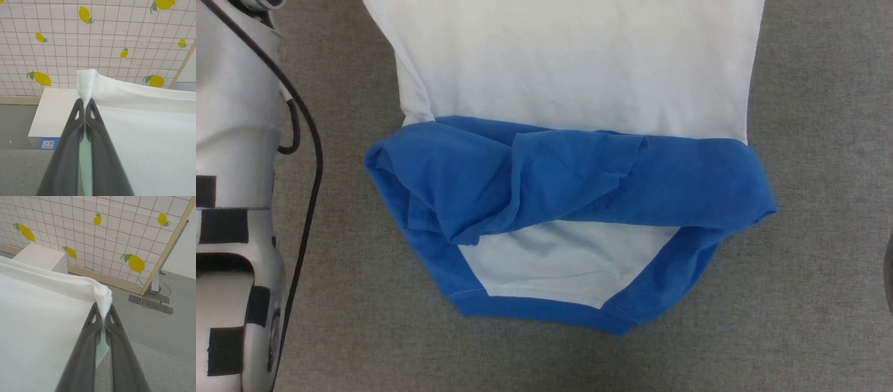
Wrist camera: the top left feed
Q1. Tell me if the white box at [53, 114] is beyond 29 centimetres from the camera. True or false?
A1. True

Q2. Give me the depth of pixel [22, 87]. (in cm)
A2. 68.6 centimetres

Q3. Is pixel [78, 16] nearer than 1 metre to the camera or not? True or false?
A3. True

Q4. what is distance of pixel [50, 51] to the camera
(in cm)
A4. 56.4 centimetres

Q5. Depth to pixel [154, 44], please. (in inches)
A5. 23.5 inches

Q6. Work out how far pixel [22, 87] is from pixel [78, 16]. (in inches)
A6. 18.4 inches

